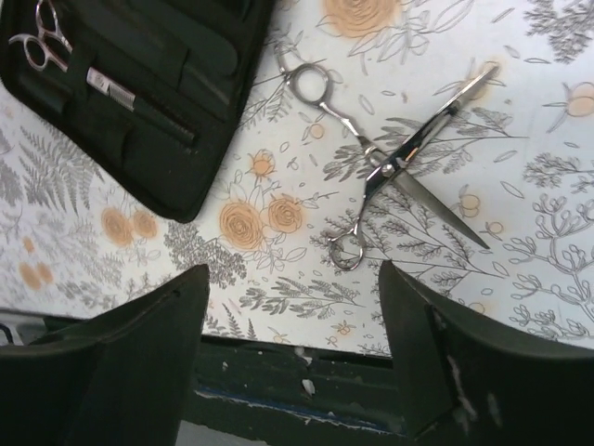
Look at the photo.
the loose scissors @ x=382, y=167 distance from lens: 0.216 m
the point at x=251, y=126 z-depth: 0.246 m
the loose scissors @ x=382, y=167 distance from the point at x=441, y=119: 0.041 m
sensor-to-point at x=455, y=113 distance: 0.190 m
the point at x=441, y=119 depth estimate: 0.195 m
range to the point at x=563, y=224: 0.188 m
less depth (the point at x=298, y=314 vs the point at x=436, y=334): The point at x=436, y=334
